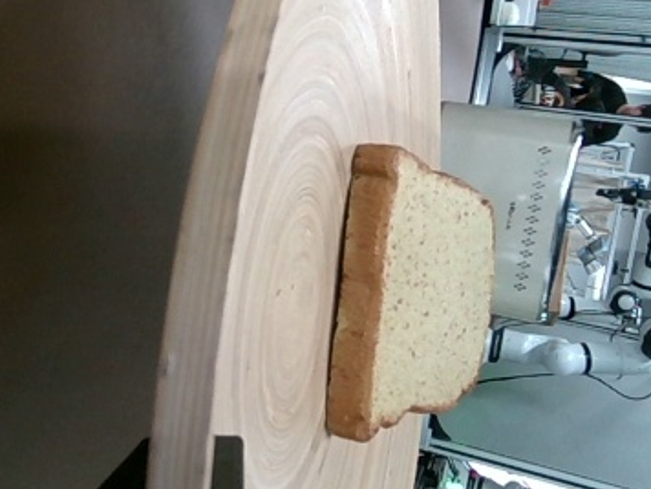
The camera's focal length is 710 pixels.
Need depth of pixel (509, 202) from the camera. 834 millimeters
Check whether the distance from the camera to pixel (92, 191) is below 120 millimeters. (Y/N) N
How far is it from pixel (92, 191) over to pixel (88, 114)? 25 millimeters
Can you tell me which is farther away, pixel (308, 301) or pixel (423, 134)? pixel (423, 134)
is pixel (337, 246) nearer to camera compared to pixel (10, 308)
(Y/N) N
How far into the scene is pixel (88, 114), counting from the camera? 212 millimeters
